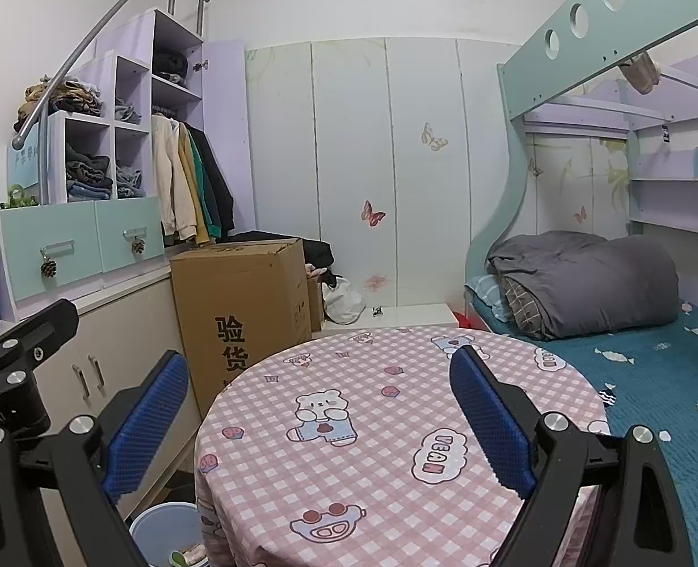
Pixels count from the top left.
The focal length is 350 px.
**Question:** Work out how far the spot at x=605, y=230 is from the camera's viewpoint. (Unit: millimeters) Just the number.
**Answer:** 1664

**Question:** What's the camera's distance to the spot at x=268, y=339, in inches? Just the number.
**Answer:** 47.2

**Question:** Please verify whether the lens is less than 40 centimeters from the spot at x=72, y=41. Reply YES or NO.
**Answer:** NO

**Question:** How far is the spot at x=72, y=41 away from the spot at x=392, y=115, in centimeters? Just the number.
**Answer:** 164.6

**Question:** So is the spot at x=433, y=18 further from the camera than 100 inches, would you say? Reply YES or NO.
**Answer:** NO

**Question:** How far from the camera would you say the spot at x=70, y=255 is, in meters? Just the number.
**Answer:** 0.783

